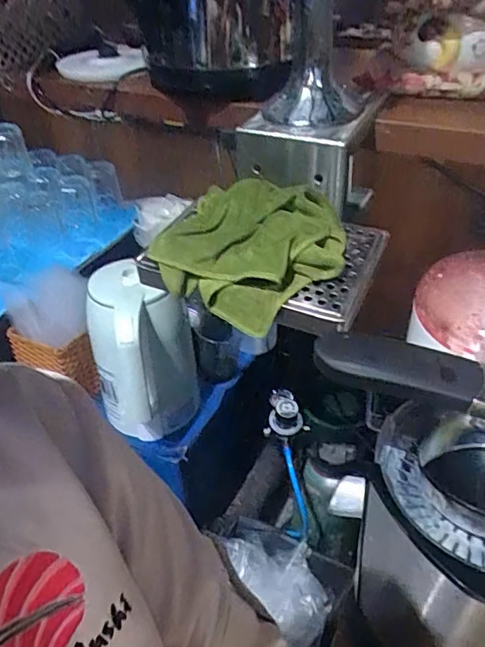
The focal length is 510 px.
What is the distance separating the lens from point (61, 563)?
0.637 ft

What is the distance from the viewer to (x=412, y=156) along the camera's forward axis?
24.74 inches

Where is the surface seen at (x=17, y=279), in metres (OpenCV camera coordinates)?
(-0.419, -0.082, 0.943)

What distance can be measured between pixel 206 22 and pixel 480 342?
0.56 m

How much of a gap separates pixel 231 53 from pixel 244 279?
1.278 ft

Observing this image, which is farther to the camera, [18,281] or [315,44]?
[18,281]

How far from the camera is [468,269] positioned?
1.679 feet

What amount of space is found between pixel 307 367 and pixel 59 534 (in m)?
0.73

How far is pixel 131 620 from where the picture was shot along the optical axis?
0.21m

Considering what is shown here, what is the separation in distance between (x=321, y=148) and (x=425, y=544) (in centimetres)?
39.7

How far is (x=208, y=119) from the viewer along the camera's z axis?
27.41 inches

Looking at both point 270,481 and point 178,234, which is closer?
point 178,234

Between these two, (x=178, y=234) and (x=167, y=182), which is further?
(x=167, y=182)

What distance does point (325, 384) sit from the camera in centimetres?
89.8

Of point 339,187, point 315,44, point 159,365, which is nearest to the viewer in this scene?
point 315,44

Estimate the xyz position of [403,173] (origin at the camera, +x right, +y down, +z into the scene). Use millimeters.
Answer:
(214, -200, 673)

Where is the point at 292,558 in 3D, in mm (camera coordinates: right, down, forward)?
(87, 412, 887)

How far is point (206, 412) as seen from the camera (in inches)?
35.55

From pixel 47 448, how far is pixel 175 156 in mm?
832

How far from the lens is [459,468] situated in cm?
33.0

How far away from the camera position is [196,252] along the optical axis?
0.50 metres

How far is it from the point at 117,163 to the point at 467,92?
2.240 feet

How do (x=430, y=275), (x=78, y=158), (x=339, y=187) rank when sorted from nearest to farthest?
(x=430, y=275), (x=339, y=187), (x=78, y=158)
